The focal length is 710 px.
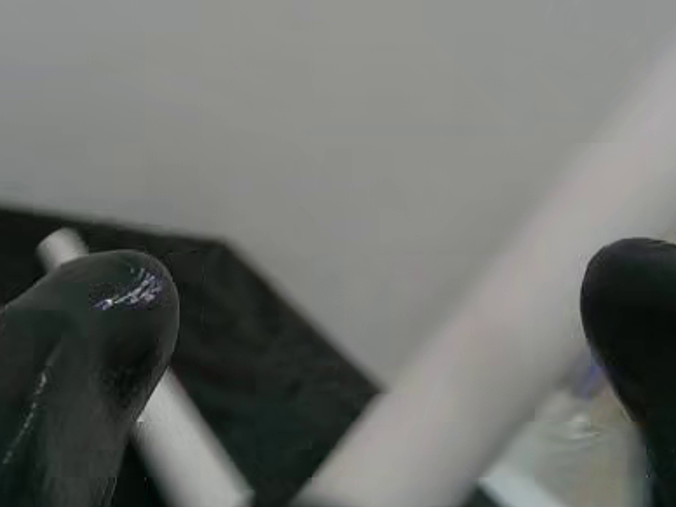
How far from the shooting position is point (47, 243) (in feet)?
1.83

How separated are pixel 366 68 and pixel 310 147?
109 mm

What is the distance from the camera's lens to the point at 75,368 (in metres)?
0.07

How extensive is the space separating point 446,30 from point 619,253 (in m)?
0.78

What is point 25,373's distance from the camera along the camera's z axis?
0.210 ft

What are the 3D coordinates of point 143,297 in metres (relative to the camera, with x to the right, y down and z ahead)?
(-0.025, 0.005, 0.089)

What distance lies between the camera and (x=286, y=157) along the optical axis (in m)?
0.80

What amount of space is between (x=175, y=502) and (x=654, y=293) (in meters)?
0.34

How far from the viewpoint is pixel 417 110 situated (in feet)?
2.82

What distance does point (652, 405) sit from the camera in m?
0.09

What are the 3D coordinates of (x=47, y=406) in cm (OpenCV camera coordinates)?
(-2.6, 1.4, 6.2)

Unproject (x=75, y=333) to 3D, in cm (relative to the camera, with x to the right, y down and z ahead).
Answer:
(-2.7, 0.8, 7.1)

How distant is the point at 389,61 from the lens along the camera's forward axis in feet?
2.64

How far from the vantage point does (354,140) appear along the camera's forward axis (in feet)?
2.73

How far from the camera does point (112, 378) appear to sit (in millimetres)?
80

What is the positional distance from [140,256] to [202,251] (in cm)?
67.8

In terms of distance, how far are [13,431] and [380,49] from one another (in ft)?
2.55
